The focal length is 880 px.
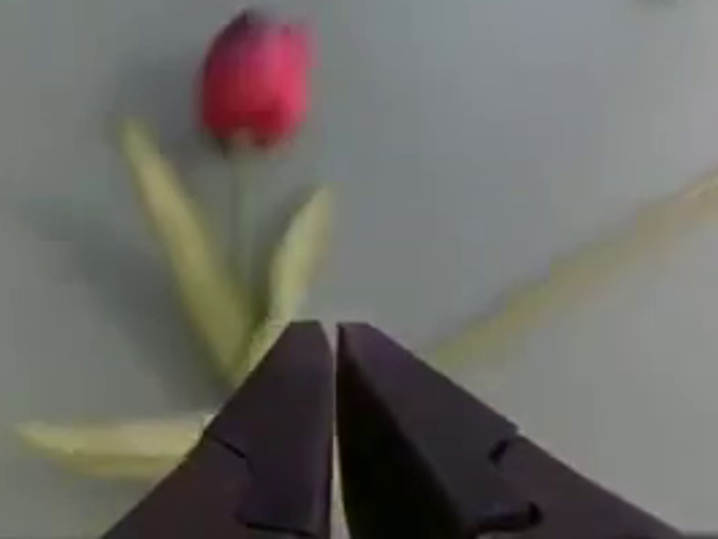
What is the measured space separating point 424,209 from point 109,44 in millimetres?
129

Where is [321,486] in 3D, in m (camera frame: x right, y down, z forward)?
(-0.003, 0.016, 0.068)

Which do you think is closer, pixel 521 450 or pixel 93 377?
pixel 521 450

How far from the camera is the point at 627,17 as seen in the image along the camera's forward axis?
1.141 feet

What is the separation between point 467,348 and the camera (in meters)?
0.27

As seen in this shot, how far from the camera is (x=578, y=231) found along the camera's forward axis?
0.978 feet

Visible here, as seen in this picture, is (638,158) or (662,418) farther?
(638,158)

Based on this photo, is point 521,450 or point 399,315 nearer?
point 521,450

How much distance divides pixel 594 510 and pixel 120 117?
0.851 feet

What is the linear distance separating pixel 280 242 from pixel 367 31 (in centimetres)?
9.7

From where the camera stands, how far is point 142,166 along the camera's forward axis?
0.29 m

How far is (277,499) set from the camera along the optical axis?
0.07m

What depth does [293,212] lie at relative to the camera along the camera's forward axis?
287 millimetres

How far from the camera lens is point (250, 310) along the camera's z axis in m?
0.27

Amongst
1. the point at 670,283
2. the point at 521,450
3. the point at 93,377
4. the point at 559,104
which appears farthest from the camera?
the point at 559,104

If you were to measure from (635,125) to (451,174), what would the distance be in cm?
7.3

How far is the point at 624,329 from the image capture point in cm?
28.4

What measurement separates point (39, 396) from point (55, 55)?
12.9 centimetres

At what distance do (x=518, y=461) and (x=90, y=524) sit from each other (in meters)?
0.19

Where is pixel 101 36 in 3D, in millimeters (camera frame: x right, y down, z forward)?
(-95, -86, 311)

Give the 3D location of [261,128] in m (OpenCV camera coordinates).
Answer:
(-0.032, -0.046, 0.282)

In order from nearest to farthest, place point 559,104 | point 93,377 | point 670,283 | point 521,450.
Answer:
point 521,450 → point 93,377 → point 670,283 → point 559,104

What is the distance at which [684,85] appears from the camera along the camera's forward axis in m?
0.34
